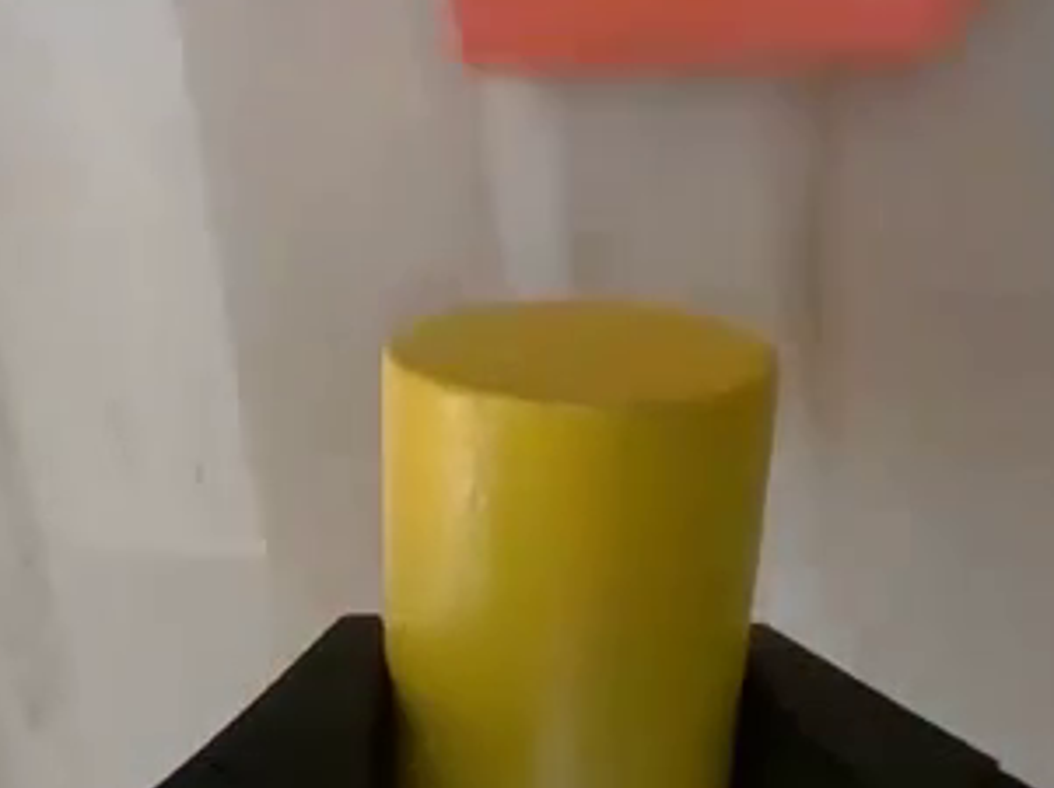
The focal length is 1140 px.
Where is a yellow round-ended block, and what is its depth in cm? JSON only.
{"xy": [572, 411], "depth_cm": 7.5}
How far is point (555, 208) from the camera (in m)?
0.17
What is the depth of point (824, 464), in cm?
17.3
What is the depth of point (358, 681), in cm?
8.9
